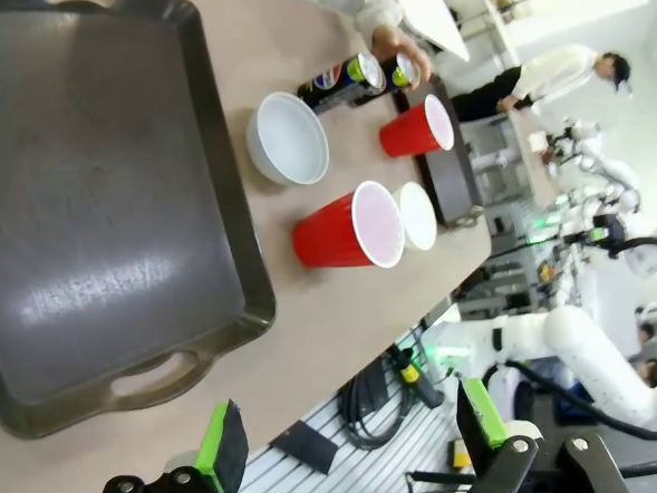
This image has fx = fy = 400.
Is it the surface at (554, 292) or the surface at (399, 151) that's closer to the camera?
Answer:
surface at (399, 151)
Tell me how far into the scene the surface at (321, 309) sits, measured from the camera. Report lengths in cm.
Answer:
52.1
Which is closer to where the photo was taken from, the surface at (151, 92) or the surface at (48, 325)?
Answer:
surface at (48, 325)
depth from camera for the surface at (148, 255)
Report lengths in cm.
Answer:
33.9
